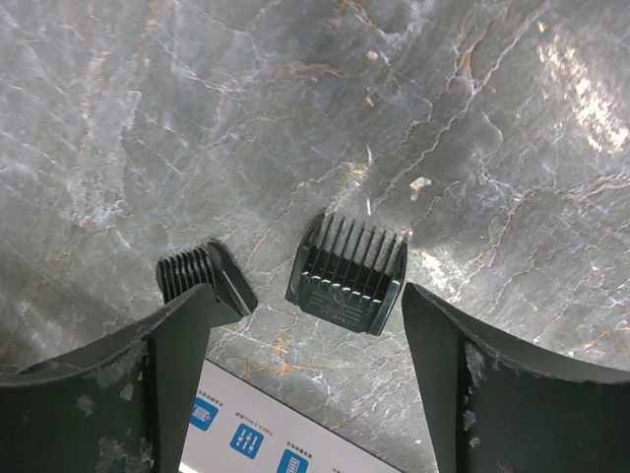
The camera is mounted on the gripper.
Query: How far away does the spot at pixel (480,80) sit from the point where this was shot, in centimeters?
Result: 13.1 centimeters
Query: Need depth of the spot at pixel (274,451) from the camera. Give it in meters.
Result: 0.213 meters
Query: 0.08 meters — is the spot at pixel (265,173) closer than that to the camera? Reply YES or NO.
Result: NO
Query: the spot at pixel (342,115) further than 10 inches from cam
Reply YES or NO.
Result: NO
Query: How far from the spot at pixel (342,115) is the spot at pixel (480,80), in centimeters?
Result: 5.0 centimeters
